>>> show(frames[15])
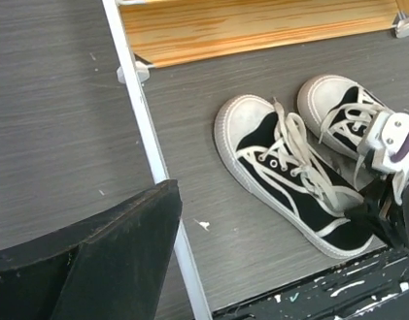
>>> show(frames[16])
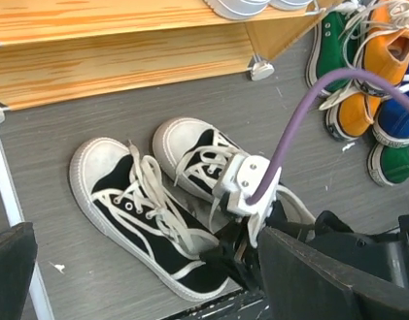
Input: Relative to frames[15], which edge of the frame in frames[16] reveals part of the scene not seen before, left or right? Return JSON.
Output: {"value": "right"}
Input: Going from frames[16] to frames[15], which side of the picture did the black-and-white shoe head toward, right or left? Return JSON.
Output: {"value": "right"}
